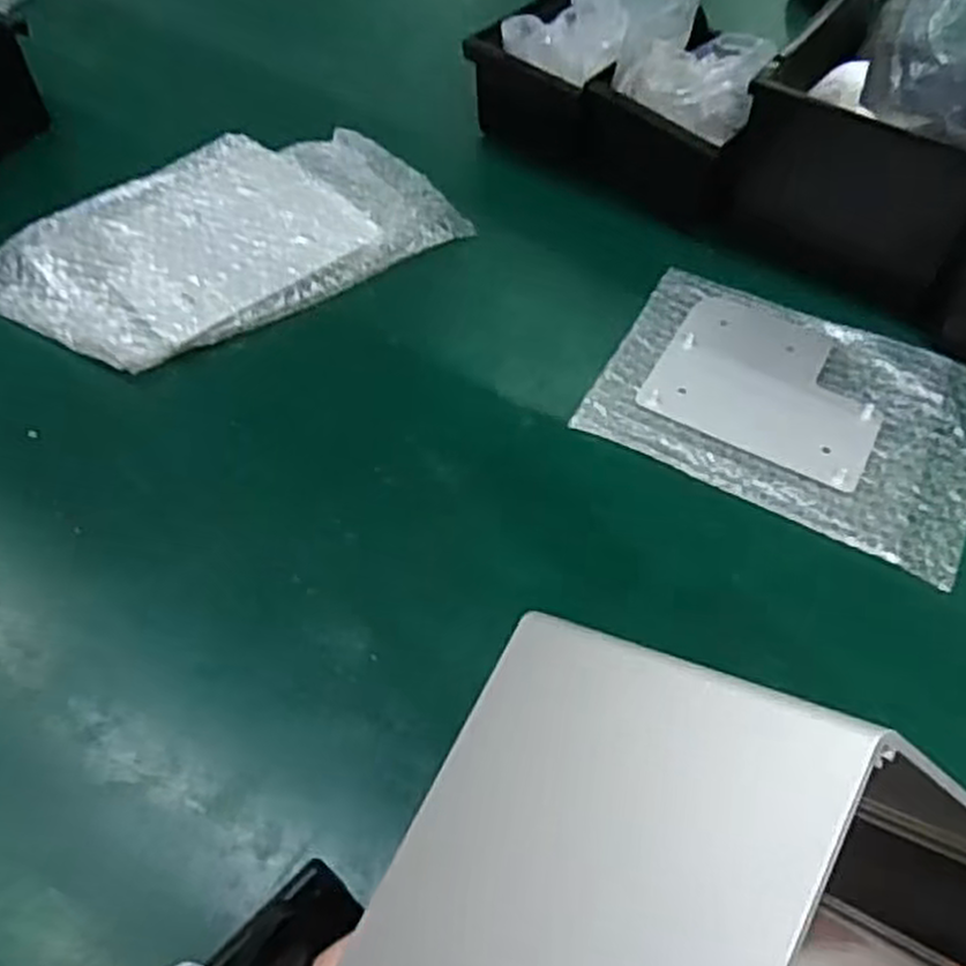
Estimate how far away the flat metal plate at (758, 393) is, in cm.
52.2
